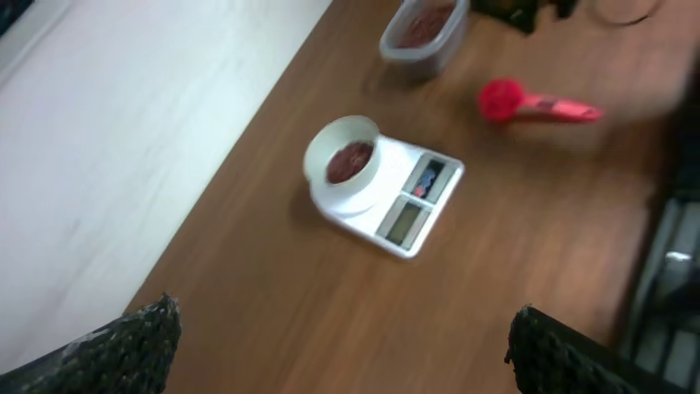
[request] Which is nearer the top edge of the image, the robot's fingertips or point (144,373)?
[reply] The robot's fingertips.
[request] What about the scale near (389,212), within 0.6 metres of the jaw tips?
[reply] Yes.
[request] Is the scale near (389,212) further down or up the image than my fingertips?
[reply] Up.
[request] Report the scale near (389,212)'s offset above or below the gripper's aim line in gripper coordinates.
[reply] 0.170 metres down.
